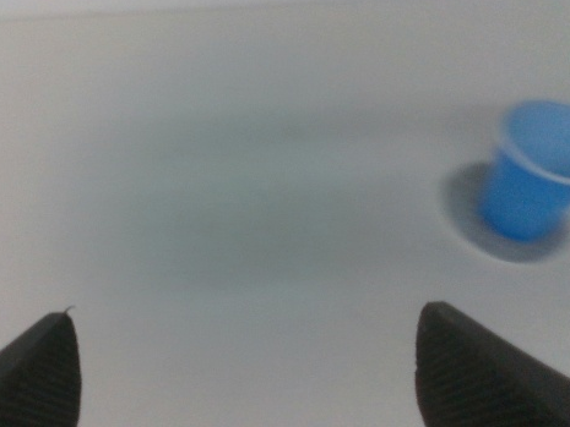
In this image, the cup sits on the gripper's right.
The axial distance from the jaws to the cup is 24.7 cm.
